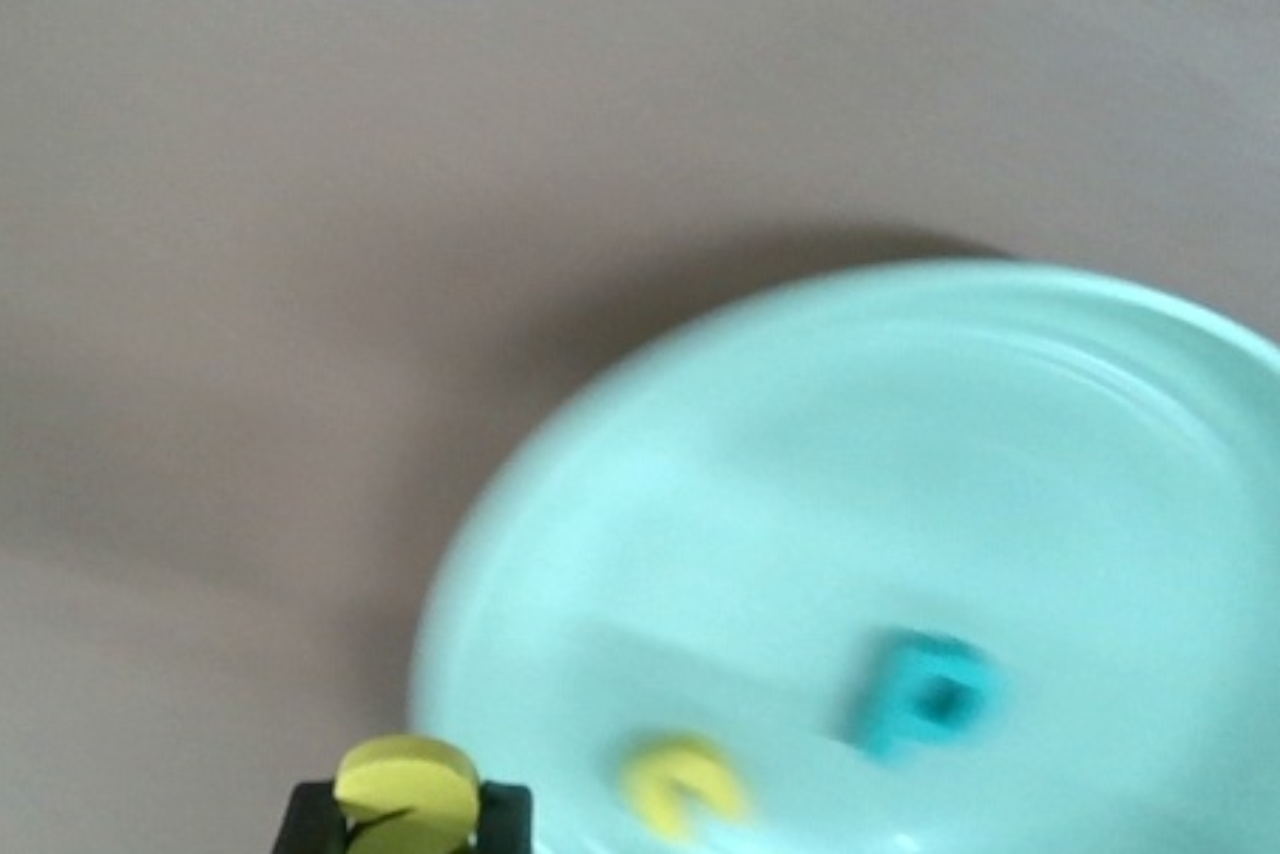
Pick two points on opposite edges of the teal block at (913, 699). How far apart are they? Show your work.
True size ≈ 2.4 cm
Edges: (877, 682), (974, 728)
Size in the image = √((974 - 877)² + (728 - 682)²) = 107 px
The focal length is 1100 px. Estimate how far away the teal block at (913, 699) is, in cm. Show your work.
Distance = focal length × true size / size in the image = 1100 × 2.4 / 107 = 24.7 cm
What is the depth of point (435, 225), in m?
0.214
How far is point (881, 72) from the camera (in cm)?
20.0
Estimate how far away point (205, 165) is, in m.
0.212
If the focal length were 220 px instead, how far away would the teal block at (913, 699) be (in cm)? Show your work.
Distance = focal length × true size / size in the image = 220 × 2.4 / 107 = 4.9 cm
